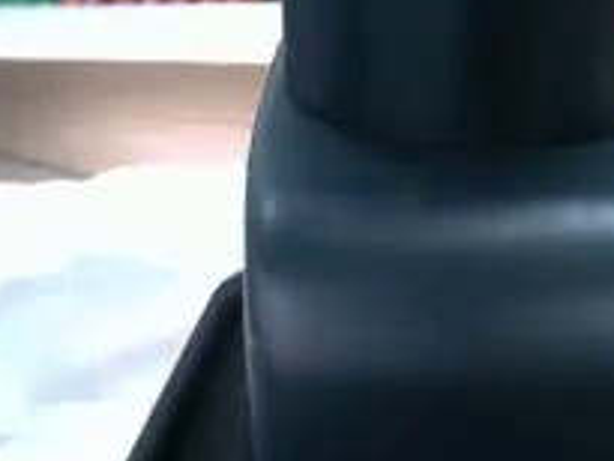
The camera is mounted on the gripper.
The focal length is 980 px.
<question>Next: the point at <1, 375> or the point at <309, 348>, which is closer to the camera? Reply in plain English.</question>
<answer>Going with the point at <309, 348>.</answer>
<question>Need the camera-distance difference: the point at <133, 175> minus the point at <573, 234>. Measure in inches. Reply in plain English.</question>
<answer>By about 19.7 inches.</answer>
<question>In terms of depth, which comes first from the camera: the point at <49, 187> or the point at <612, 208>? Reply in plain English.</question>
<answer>It's the point at <612, 208>.</answer>
